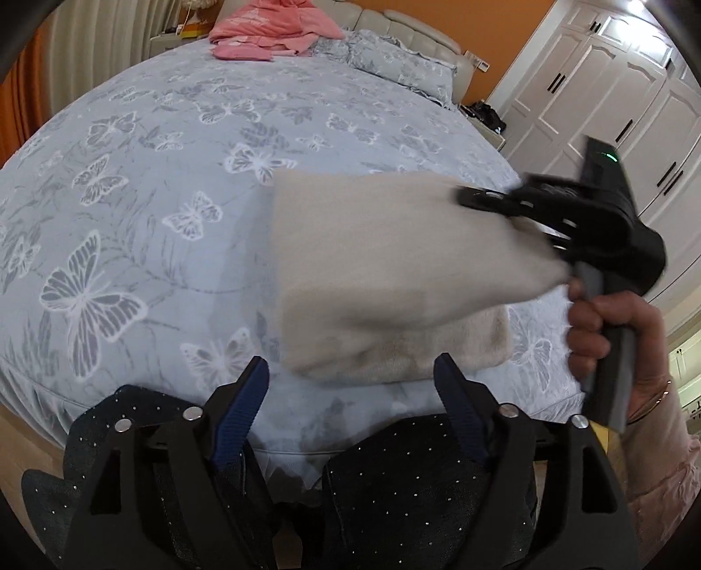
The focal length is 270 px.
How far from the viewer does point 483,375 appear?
1.008 ft

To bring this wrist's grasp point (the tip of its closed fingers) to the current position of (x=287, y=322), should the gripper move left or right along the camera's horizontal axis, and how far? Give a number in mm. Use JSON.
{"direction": "left", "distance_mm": 47}

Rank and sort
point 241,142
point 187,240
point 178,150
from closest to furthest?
point 187,240 < point 178,150 < point 241,142

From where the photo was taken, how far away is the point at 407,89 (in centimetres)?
117.4

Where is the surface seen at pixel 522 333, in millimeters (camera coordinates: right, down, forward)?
(295, 81, 387)

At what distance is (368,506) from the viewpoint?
0.153 m

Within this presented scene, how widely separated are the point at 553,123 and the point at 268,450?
2.360m

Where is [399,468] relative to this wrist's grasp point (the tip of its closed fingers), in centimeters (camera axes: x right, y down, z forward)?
(4.0, 11.1, 4.6)

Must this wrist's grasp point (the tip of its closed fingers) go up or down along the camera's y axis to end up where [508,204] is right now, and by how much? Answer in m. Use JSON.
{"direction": "up", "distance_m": 0.096}

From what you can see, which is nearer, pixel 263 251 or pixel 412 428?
pixel 412 428

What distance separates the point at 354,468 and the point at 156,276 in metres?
0.252

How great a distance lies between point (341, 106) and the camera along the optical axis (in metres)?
0.639

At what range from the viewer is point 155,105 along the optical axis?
1.214ft

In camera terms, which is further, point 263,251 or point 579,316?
point 263,251

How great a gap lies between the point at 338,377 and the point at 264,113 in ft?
1.763

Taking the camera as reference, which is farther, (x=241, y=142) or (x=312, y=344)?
(x=241, y=142)

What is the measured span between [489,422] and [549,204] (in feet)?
0.512

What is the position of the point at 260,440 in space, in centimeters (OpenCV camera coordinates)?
(-7.4, 12.9, 18.9)

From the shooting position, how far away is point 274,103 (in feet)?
1.691

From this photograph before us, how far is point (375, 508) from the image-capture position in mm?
151

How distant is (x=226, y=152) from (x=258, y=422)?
1.243 feet

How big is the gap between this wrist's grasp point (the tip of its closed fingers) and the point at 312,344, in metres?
0.078

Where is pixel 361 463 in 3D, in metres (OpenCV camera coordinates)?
(0.010, 0.147, 0.188)

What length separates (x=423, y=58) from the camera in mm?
1178

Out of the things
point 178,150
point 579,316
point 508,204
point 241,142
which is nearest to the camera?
point 579,316

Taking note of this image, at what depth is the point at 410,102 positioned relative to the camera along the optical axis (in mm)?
988

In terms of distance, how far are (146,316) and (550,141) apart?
2.295 m
